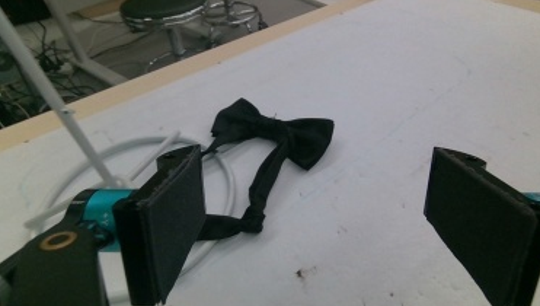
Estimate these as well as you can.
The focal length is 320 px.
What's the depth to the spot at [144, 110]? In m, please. That's 0.309 metres.
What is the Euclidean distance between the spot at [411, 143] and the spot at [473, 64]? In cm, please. About 15.8 centimetres.
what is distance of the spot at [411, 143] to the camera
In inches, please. It's 10.0 inches away.
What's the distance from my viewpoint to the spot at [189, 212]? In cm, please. It's 8.8 centimetres away.
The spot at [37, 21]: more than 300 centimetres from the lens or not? no
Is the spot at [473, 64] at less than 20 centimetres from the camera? no
